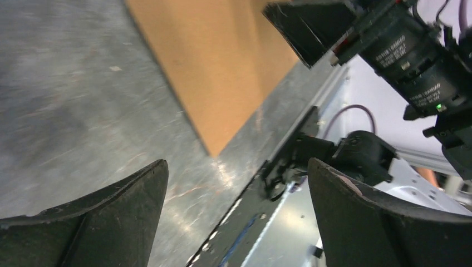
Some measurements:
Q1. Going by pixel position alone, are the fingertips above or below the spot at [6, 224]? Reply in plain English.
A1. The fingertips appear above the spot at [6, 224] in the camera image.

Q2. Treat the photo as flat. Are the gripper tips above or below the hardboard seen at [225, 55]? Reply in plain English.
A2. In the photo, the gripper tips are below the hardboard seen at [225, 55].

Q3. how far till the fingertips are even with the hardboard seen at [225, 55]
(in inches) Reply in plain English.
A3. Estimated 5.7 in.

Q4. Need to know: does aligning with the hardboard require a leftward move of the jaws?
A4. Yes

